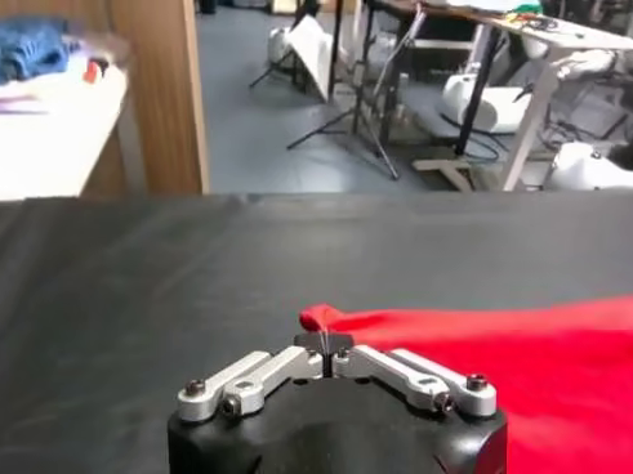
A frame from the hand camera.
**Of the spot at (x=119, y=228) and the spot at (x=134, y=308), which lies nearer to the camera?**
the spot at (x=134, y=308)

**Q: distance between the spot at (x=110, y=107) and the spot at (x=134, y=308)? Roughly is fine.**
about 478mm

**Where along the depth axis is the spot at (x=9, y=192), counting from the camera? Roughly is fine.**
about 448mm

